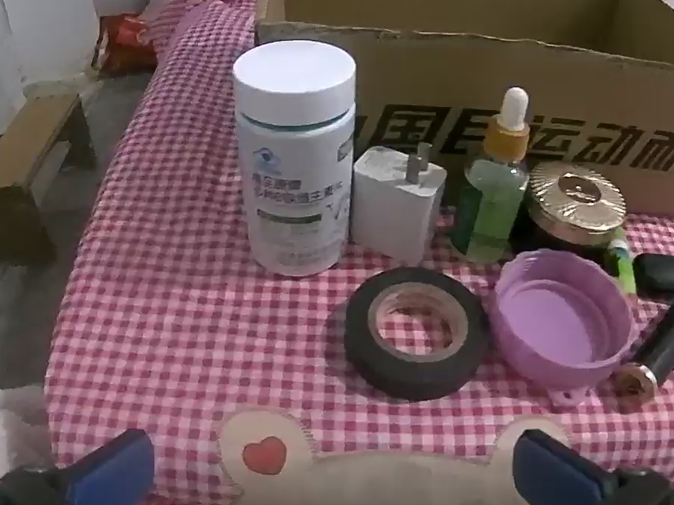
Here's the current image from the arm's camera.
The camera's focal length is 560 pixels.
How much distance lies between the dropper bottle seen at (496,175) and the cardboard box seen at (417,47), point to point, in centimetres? 7.3 cm
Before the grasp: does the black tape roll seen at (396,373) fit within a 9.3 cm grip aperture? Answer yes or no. yes
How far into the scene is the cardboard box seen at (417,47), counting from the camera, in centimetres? 24.2 cm
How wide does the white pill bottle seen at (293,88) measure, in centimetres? 5.0 cm
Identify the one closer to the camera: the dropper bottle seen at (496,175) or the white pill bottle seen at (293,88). the white pill bottle
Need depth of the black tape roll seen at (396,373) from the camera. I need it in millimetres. 235 mm
